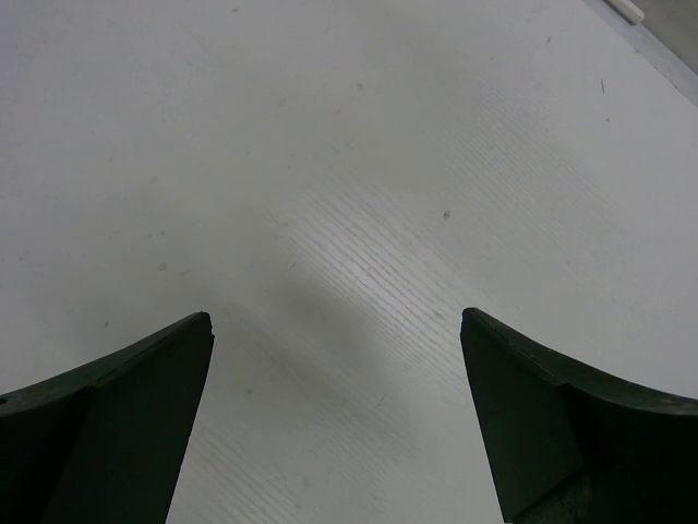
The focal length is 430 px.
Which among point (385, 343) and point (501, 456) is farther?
point (385, 343)

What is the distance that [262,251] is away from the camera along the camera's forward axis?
0.249 metres

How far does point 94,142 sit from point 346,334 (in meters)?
0.181

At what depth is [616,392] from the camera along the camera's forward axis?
0.249 ft

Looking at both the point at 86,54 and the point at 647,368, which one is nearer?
the point at 86,54

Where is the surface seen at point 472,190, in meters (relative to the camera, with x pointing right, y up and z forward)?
(0.075, 0.046, 0.265)

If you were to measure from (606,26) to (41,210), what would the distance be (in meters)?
0.368

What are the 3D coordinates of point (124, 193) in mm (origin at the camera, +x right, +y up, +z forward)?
(-128, 40, 243)

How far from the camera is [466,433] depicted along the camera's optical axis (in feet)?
0.837

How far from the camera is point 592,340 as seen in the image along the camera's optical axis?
268mm

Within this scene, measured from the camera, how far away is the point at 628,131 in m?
0.280

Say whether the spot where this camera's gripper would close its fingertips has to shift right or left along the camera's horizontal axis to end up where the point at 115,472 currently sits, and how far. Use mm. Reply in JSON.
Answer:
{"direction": "left", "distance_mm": 44}

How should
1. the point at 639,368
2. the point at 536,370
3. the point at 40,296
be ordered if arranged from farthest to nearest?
the point at 639,368, the point at 40,296, the point at 536,370

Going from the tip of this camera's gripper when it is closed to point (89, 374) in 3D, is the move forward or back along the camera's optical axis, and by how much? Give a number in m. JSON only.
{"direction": "back", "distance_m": 0.057}

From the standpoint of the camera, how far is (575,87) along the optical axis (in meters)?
0.277

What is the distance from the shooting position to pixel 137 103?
247 millimetres

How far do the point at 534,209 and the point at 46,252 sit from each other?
28.7cm

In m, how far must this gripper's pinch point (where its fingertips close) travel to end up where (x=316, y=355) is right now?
0.106

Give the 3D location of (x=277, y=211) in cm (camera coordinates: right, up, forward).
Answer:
(-4.3, 3.1, 25.1)

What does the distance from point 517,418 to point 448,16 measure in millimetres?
260

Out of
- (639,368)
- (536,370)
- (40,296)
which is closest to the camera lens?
(536,370)

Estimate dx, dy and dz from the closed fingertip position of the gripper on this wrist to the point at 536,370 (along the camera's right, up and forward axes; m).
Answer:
(0.044, -0.003, -0.059)

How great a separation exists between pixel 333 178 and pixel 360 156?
0.021 meters

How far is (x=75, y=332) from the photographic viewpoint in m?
0.235

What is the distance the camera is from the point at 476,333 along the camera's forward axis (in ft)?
0.427

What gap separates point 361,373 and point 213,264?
0.106 m

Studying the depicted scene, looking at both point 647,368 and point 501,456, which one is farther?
point 647,368
